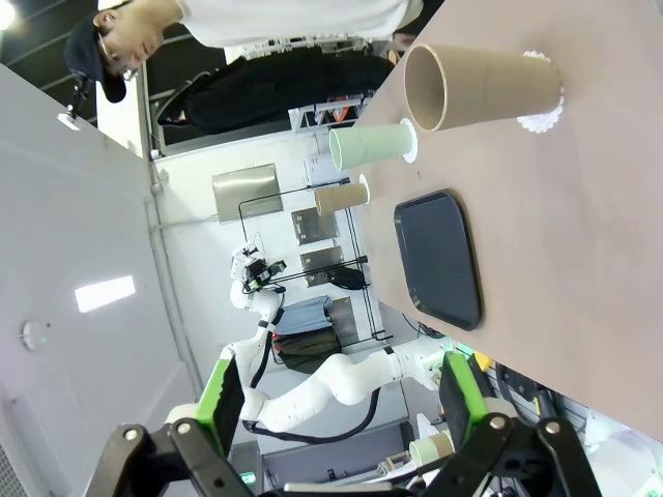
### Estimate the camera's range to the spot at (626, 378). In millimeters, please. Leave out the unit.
304

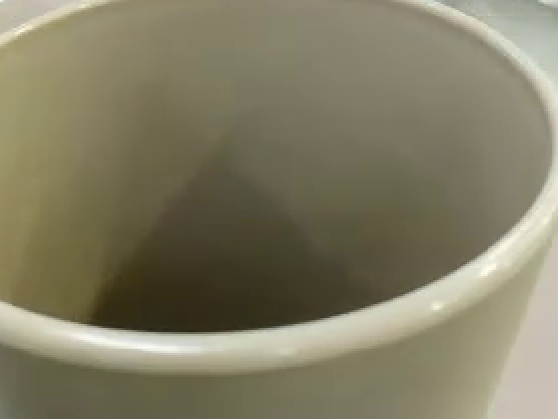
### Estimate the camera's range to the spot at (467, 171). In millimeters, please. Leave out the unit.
103

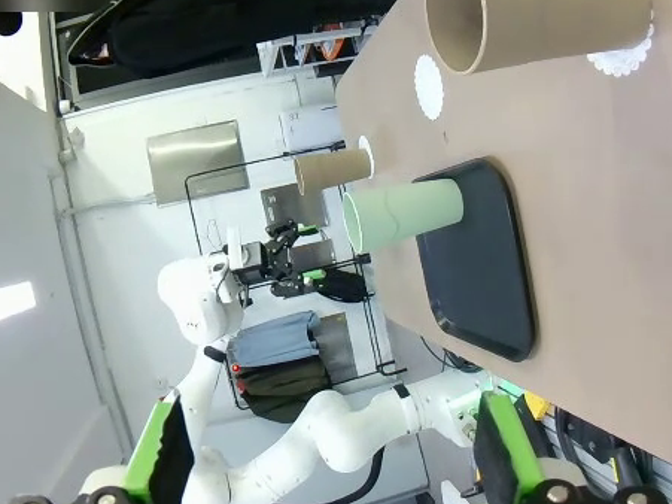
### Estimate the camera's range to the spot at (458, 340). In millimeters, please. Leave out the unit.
875

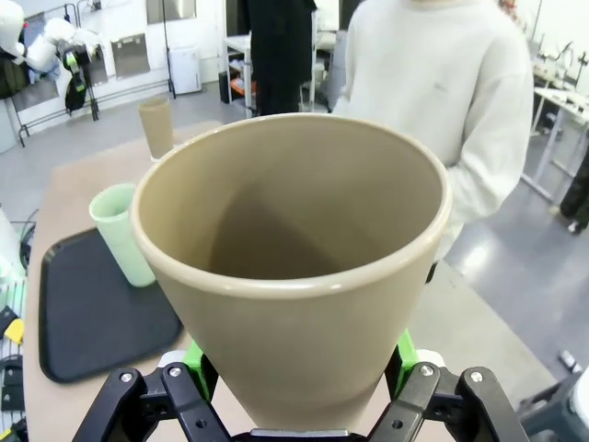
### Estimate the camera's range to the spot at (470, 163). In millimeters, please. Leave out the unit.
502

